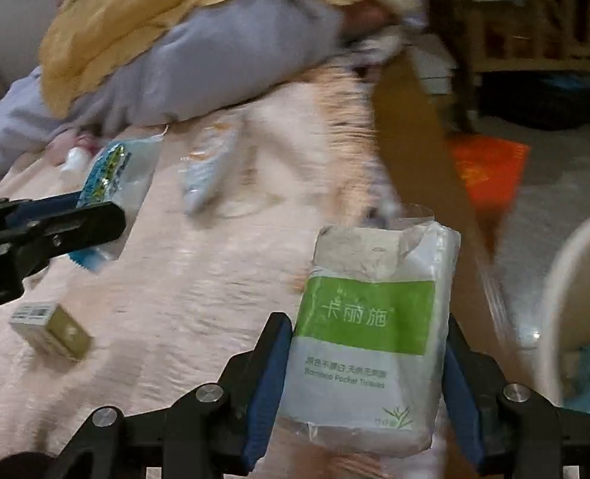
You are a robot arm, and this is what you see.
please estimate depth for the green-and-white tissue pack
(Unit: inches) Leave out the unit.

4.0

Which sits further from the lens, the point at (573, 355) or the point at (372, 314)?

point at (573, 355)

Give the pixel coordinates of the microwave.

Microwave not found

